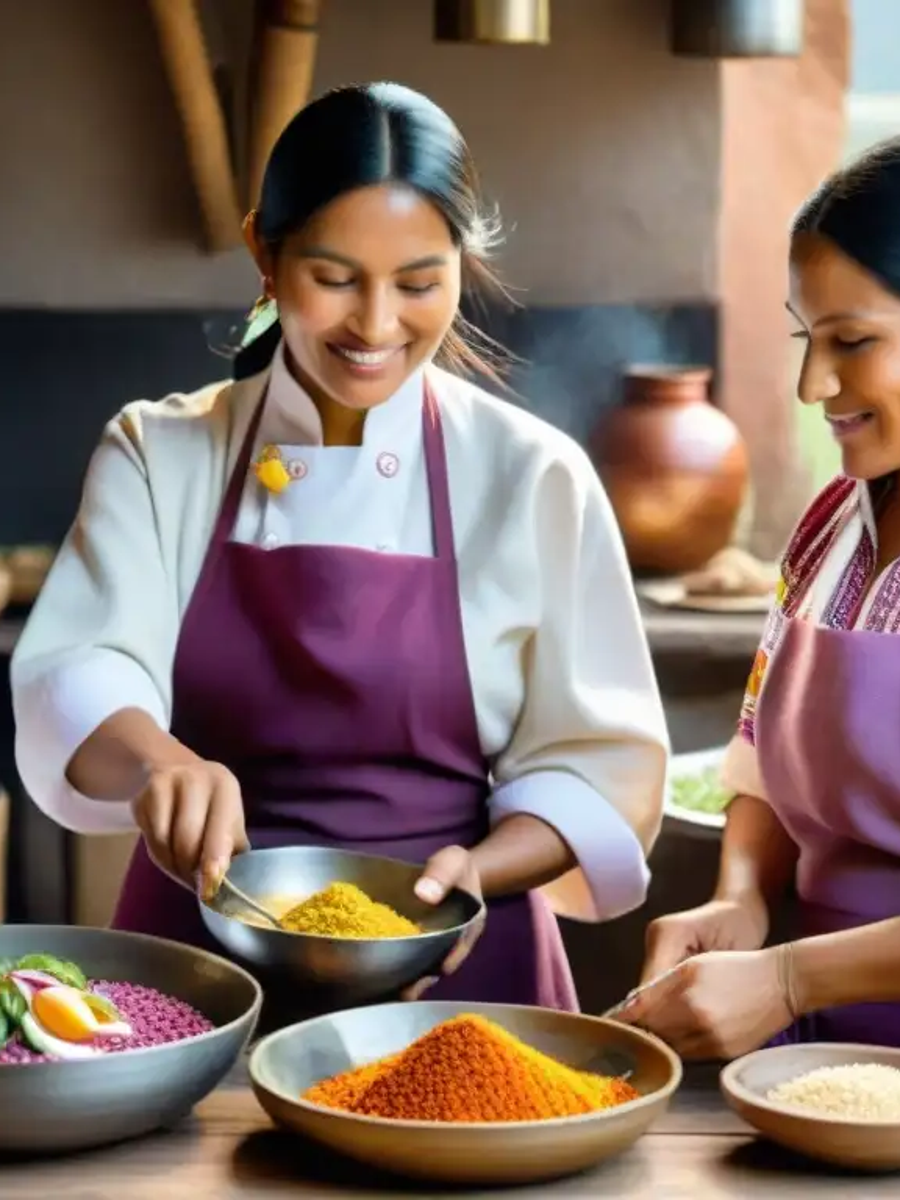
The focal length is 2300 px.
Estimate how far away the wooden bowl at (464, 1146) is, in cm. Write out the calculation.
Edges: (249, 1075), (683, 1075)
Actual size ≈ 34.1 cm
Apparent size = 683 − 249 = 434 px
Depth = focal length × actual size ÷ apparent size = 2300 × 34.1 ÷ 434 = 180.7 cm
